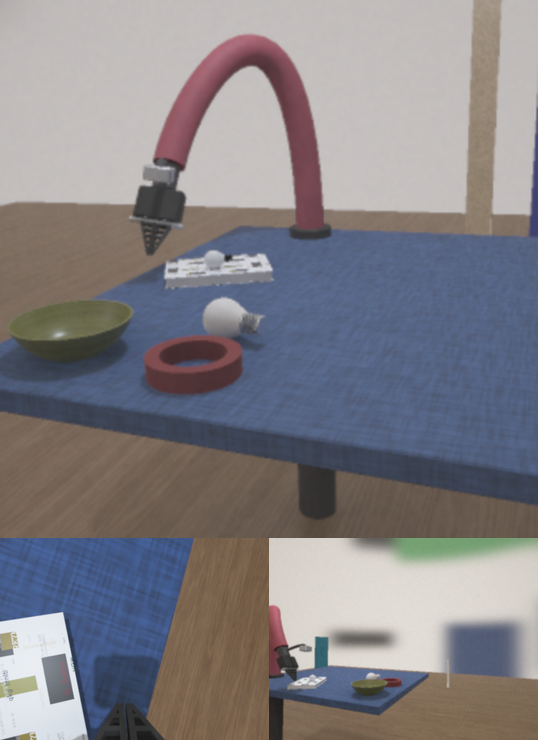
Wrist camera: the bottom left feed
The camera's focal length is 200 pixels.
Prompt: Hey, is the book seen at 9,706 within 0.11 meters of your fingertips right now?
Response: yes

